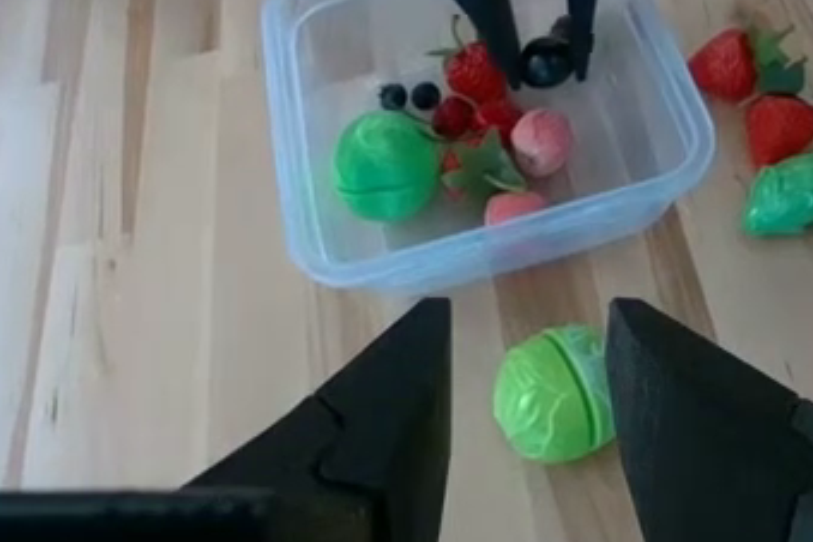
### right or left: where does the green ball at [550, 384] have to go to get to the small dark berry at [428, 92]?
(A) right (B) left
(B) left

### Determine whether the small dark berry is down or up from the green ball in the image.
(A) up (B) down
(A) up

